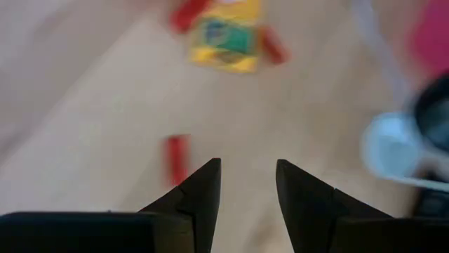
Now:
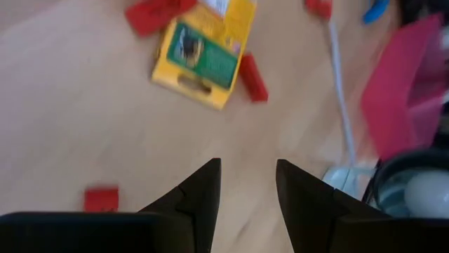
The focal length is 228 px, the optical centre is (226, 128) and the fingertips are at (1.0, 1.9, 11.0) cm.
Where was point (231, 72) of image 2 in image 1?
[252, 43]
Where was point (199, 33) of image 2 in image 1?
[221, 21]
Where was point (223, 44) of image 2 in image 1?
[241, 24]
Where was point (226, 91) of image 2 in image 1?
[250, 58]
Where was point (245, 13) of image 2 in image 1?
out of view
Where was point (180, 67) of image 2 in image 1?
[209, 47]
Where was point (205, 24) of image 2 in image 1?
[224, 13]
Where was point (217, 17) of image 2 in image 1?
[231, 6]
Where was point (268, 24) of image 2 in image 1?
out of view
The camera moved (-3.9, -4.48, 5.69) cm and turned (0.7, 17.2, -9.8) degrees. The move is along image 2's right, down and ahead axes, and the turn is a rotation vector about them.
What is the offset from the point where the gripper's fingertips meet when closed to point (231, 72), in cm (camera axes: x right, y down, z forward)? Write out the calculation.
In image 1: (252, 43)
Lens distortion: small
Corrected for the turn = (252, 43) rotated by (-0.7, -17.2, 9.8) degrees = (197, 46)
Parallax in x = 197 − 231 = -34 px
Pixels from centre = 197 − 226 = -29 px
Depth = (focal length × move right − pixels from centre × move ahead) / parallax = (228 × (-3.9) − (-29) × 5.69) / (-34) = (-889.2 − (-165.01)) / (-34) = -724.19 / (-34) = 21.3 cm
Right of the camera = (x − centre x) × depth / focal length = (231 − 226) × 21.3 / 228 = 0.5 cm
Down from the camera = (y − centre y) × depth / focal length = (72 − 128) × 21.3 / 228 = -5.2 cm
Offset = (right, down, depth) − fingertips = (0.5, -5.2, 21.3) − (1.0, 1.9, 11.0) = (-0.5, -7.1, 10.3) cm
Between the fingers? no
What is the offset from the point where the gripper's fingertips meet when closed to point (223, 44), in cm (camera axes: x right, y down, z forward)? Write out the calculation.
In image 1: (241, 24)
Lens distortion: small
Corrected for the turn = (241, 24) rotated by (-0.7, -17.2, 9.8) degrees = (190, 24)
Parallax in x = 190 − 223 = -33 px
Pixels from centre = 190 − 226 = -36 px
Depth = (focal length × move right − pixels from centre × move ahead) / parallax = (228 × (-3.9) − (-36) × 5.69) / (-33) = (-889.2 − (-204.84)) / (-33) = -684.36 / (-33) = 20.7 cm
Right of the camera = (x − centre x) × depth / focal length = (223 − 226) × 20.7 / 228 = -0.3 cm
Down from the camera = (y − centre y) × depth / focal length = (44 − 128) × 20.7 / 228 = -7.6 cm
Offset = (right, down, depth) − fingertips = (-0.3, -7.6, 20.7) − (1.0, 1.9, 11.0) = (-1.3, -9.5, 9.7) cm
Between the fingers? no
